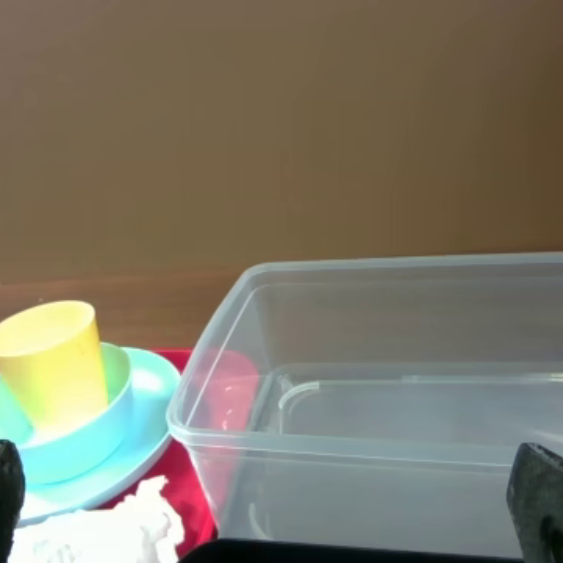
1. Is the cup past the 18 cm mark from the gripper's fingertips when measured in a straight line?
a: Yes b: No
a
2. Looking at the photo, should the gripper move up or down to decrease its distance from the blue plate at (71, 494)?
a: down b: up
a
3. Need to move the gripper away from the blue plate at (71, 494) — which way sideways should it go?
a: left b: right
b
4. Does a forward move of 10 cm take the gripper's fingertips past the blue plate at (71, 494)?
a: No b: Yes
a
